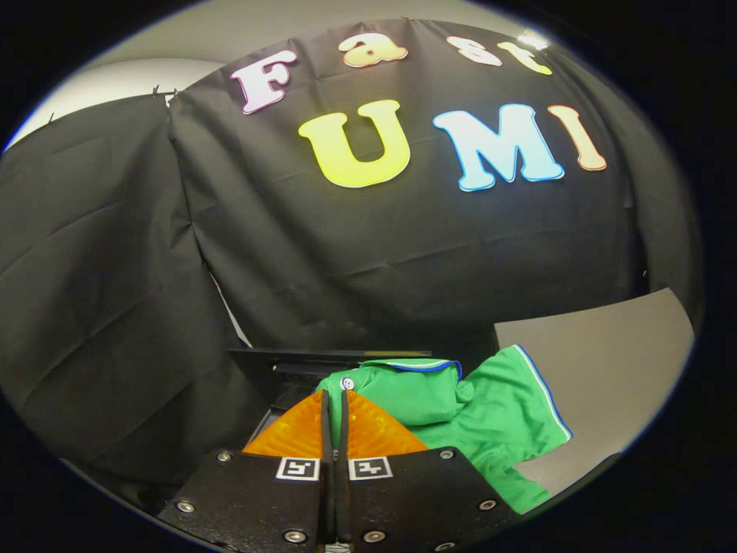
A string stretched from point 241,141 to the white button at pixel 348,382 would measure eighty-seven centimetres.
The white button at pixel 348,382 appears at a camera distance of fifteen centimetres.
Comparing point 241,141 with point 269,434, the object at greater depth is point 241,141.
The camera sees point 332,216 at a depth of seventy-five centimetres.
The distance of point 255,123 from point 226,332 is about eighty-three centimetres.
